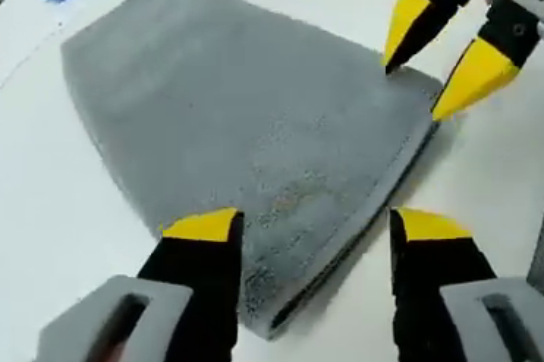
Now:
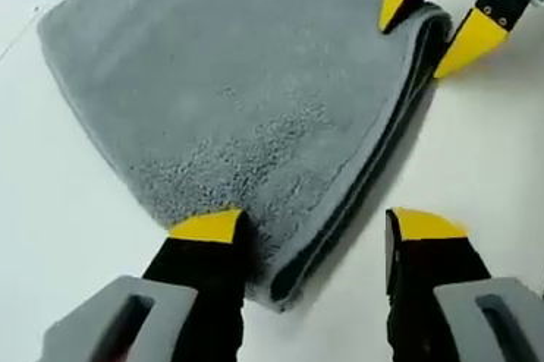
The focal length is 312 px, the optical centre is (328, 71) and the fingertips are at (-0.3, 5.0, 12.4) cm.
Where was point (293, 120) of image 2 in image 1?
[298, 182]
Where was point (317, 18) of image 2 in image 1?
[332, 83]
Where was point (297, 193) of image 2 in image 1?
[297, 245]
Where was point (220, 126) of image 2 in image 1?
[231, 176]
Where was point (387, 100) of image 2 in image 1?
[391, 166]
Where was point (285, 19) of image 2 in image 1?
[303, 82]
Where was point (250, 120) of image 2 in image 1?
[258, 174]
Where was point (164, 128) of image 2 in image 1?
[178, 170]
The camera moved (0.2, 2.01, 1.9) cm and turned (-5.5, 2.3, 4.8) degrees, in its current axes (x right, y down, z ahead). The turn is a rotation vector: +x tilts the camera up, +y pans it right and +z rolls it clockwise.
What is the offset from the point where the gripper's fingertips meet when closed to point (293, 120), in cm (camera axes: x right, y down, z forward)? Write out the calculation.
In image 1: (298, 182)
Lens distortion: too large to triangulate
Depth ~ 14.1 cm
Right of the camera = (x - centre x) * depth / focal length = (293 - 328) * 14.1 / 312 = -1.6 cm
Down from the camera = (y - centre y) * depth / focal length = (120 - 71) * 14.1 / 312 = 2.2 cm
From the fingertips = (right, down, depth) - fingertips = (-1.6, 2.2, 14.1) - (-0.3, 5.0, 12.4) = (-1.3, -2.8, 1.7) cm
Between the fingers? no
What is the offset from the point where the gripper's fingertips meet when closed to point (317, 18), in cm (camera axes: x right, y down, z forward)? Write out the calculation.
In image 1: (332, 83)
Lens distortion: small
With the camera's turn undone = (332, 83) rotated by (5.5, -2.3, -4.8) degrees = (319, 53)
Shift in y = 53 - 18 = 35 px
Pixels from centre = 53 - 71 = -18 px
Depth = (focal length * move down - pixels from centre * move ahead) / shift = (312 * 2.01 - (-18) * 1.9) / 35 = (627.12 - (-34.2)) / 35 = 661.32 / 35 = 18.9 cm
Right of the camera = (x - centre x) * depth / focal length = (317 - 328) * 18.9 / 312 = -0.7 cm
Down from the camera = (y - centre y) * depth / focal length = (18 - 71) * 18.9 / 312 = -3.2 cm
From the fingertips = (right, down, depth) - fingertips = (-0.7, -3.2, 18.9) - (-0.3, 5.0, 12.4) = (-0.4, -8.2, 6.5) cm
Between the fingers? no
